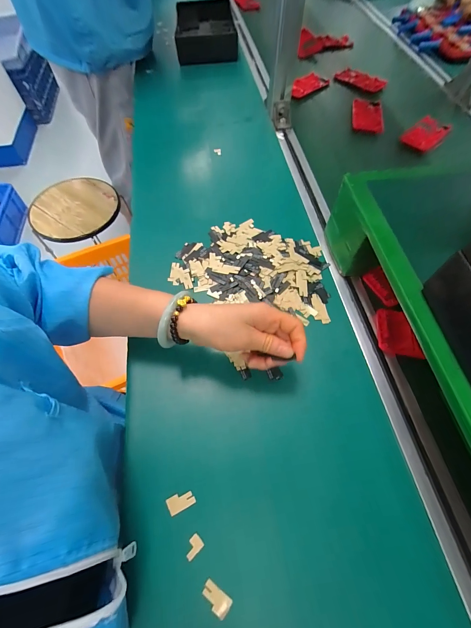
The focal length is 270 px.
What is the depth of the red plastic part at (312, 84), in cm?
67.0
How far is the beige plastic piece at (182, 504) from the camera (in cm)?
28.3
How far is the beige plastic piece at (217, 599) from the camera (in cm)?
25.0
